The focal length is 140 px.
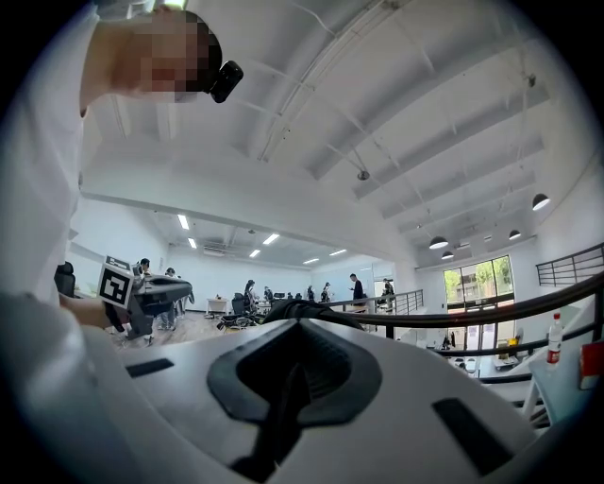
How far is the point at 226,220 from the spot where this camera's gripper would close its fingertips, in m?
2.111

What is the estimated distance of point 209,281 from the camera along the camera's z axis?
4.622 m

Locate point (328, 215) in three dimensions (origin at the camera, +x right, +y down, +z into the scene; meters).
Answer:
(0.559, -0.607, 2.910)

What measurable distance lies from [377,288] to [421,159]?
4.017 metres

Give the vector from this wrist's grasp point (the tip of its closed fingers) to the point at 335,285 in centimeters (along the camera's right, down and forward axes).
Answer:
(121.6, 146.2, 487.2)

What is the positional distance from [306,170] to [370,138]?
140.0cm

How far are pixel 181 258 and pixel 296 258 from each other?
4.381m

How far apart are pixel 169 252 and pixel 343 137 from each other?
6348 millimetres

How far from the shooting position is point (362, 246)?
3.363 m

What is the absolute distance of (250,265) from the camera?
5376 mm

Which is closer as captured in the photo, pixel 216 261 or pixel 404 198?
pixel 404 198

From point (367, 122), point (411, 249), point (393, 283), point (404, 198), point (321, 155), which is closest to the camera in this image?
point (367, 122)

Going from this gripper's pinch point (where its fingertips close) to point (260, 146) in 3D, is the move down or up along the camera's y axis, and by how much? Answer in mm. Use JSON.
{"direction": "up", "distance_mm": 1624}

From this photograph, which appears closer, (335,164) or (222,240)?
(335,164)

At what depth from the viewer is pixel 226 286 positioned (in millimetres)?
4851

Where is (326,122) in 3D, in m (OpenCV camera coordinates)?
(0.363, -1.845, 1.761)

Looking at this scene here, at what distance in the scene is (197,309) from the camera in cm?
425.5

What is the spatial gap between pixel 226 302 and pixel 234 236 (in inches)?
98.07

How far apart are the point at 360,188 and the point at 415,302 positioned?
15.331 ft

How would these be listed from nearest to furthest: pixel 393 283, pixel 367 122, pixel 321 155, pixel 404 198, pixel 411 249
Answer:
pixel 367 122 < pixel 321 155 < pixel 404 198 < pixel 393 283 < pixel 411 249

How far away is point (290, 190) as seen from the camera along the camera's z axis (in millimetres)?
2475

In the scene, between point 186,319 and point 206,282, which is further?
point 206,282

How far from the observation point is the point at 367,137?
182.2 cm

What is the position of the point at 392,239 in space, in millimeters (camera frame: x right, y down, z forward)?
(3004, -151, 4298)

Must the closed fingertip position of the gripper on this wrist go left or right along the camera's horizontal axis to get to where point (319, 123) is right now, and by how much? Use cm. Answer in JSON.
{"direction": "right", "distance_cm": 27.0}

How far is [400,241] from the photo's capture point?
4.682 m

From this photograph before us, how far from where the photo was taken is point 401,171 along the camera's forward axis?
2443 mm
